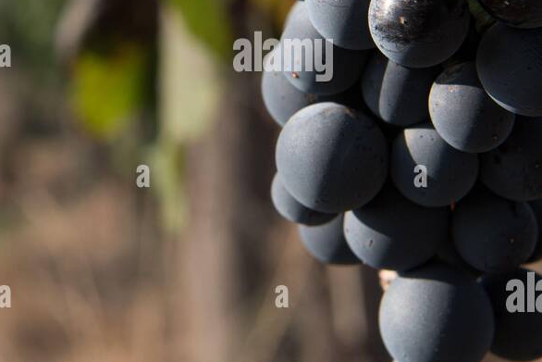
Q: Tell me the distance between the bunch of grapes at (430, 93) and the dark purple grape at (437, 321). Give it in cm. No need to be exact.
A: about 3 cm
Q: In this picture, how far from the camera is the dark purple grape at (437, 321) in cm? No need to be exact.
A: about 17 cm
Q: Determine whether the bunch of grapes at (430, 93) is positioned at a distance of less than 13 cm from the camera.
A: no
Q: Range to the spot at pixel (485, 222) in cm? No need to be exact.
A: about 17 cm
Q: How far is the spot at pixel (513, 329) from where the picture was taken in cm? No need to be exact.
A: about 18 cm
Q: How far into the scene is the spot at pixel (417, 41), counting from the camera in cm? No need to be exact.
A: about 16 cm
